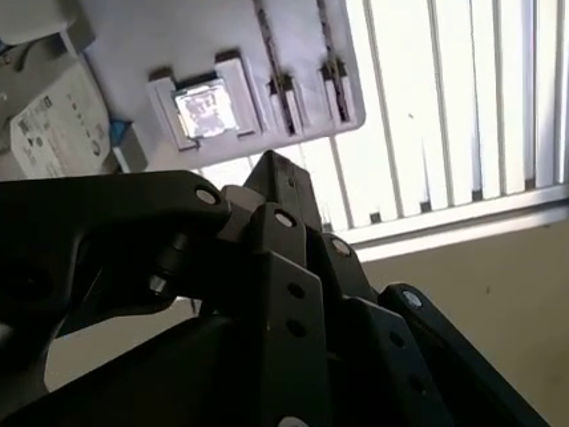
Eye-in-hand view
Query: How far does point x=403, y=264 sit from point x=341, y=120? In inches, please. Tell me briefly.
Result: Close to 6.5 inches.
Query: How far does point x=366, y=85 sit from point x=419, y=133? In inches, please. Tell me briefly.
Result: Close to 2.2 inches.
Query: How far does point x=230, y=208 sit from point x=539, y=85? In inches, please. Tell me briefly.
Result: Close to 12.7 inches.
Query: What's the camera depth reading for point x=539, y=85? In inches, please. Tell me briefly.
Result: About 14.3 inches from the camera.
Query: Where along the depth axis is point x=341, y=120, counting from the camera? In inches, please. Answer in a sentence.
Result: It's about 13.5 inches away.
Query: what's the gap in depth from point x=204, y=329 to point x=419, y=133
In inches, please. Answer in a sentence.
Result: That's about 11.8 inches.
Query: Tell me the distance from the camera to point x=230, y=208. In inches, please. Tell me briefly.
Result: About 4.4 inches.
